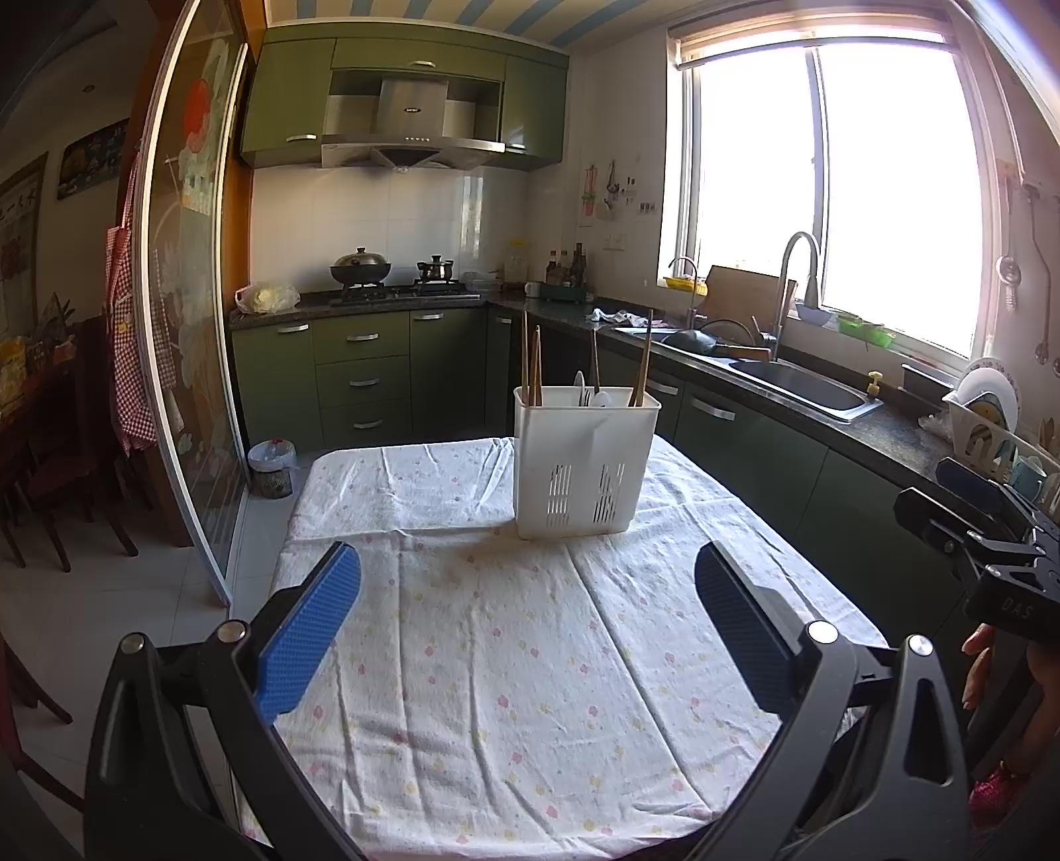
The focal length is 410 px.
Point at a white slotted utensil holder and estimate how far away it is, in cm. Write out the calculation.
Position in the image: (583, 459)
Opposite edges: (515, 462), (646, 462)
Span in pixels = 646 - 515 = 131 px
Actual span: about 13.7 cm
Distance from the camera = focal length * actual span / span in pixels = 410 * 13.7 / 131 = 42.9 cm
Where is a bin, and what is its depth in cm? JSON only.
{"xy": [271, 467], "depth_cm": 155.6}
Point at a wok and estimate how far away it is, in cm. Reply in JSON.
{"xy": [361, 267], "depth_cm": 176.1}
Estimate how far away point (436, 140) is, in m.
1.586
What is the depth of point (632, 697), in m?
0.261
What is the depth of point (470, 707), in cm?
24.9
